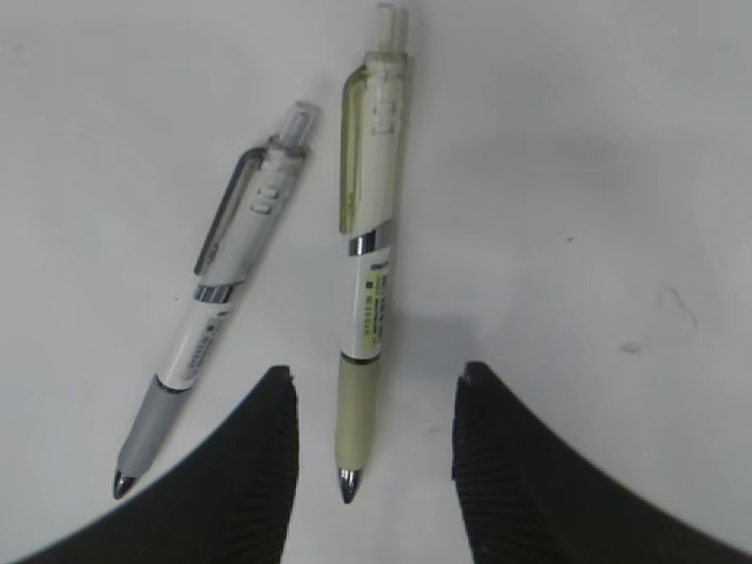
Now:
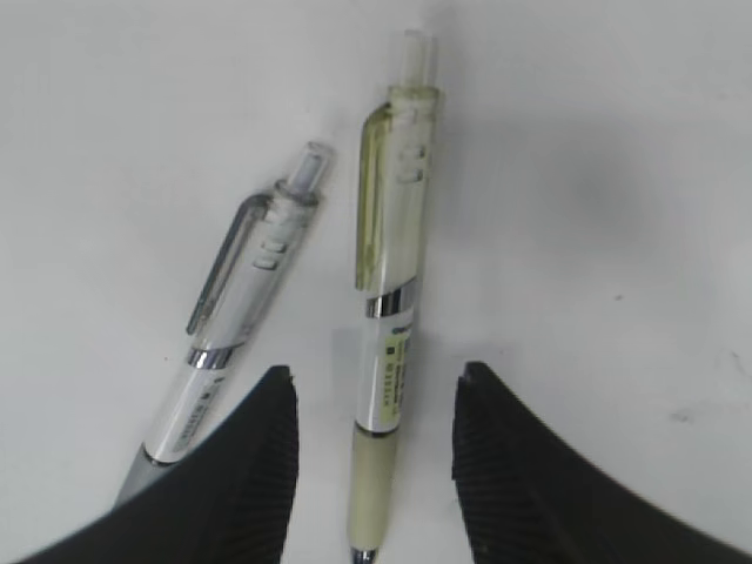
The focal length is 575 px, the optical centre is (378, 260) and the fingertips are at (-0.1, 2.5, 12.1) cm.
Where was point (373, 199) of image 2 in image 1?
[353, 150]
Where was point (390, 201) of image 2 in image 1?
[367, 151]
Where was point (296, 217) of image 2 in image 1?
[288, 167]
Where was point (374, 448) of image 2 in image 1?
[357, 374]
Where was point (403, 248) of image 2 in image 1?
[379, 192]
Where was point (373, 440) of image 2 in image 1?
[356, 366]
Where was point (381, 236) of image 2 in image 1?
[360, 183]
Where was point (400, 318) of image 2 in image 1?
[377, 256]
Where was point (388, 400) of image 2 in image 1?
[368, 329]
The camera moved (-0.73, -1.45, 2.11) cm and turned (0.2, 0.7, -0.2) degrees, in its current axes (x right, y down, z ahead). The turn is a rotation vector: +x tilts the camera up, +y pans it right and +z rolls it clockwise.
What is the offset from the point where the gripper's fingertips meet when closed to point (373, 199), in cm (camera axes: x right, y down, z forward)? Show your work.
In image 1: (353, 150)
Lens distortion: small
Corrected for the turn = (353, 150) rotated by (-0.2, -0.7, 0.2) degrees = (346, 152)
Shift in y = 152 - 199 = -47 px
Pixels from centre = 152 - 260 = -108 px
Depth = (focal length · move down - pixels from centre · move ahead) / shift = (575 · (-1.45) - (-108) · 2.11) / (-47) = (-833.75 - (-227.88)) / (-47) = -605.87 / (-47) = 12.9 cm
Right of the camera = (x - centre x) · depth / focal length = (373 - 378) · 12.9 / 575 = -0.1 cm
Down from the camera = (y - centre y) · depth / focal length = (199 - 260) · 12.9 / 575 = -1.4 cm
Offset = (right, down, depth) - fingertips = (-0.1, -1.4, 12.9) - (-0.1, 2.5, 12.1) = (0.0, -3.9, 0.8) cm
Between the fingers? no
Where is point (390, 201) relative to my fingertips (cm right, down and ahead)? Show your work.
In image 1: (367, 151)
Lens distortion: small
Corrected for the turn = (367, 151) rotated by (-0.2, -0.7, 0.2) degrees = (360, 153)
Shift in y = 153 - 201 = -48 px
Pixels from centre = 153 - 260 = -107 px
Depth = (focal length · move down - pixels from centre · move ahead) / shift = (575 · (-1.45) - (-107) · 2.11) / (-48) = (-833.75 - (-225.77)) / (-48) = -607.98 / (-48) = 12.7 cm
Right of the camera = (x - centre x) · depth / focal length = (390 - 378) · 12.7 / 575 = 0.3 cm
Down from the camera = (y - centre y) · depth / focal length = (201 - 260) · 12.7 / 575 = -1.3 cm
Offset = (right, down, depth) - fingertips = (0.3, -1.3, 12.7) - (-0.1, 2.5, 12.1) = (0.4, -3.8, 0.6) cm
Between the fingers? no
